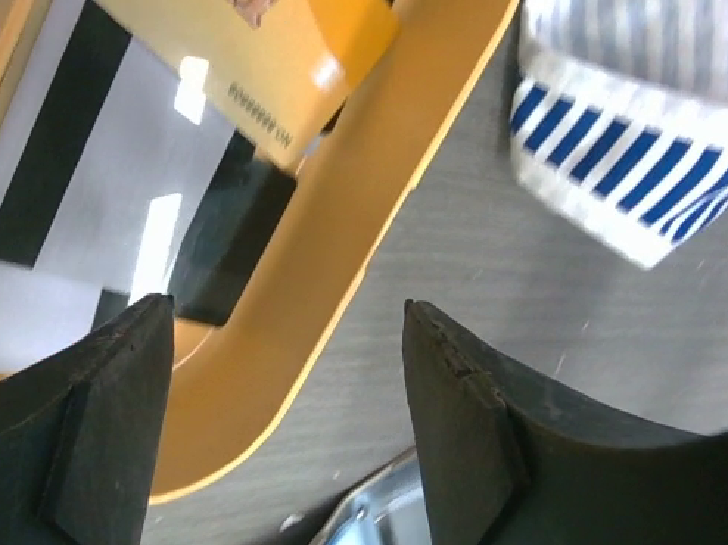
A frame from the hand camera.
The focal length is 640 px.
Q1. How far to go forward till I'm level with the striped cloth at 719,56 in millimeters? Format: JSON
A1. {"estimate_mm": 87}

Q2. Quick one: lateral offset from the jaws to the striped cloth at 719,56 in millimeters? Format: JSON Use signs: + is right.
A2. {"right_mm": 135}

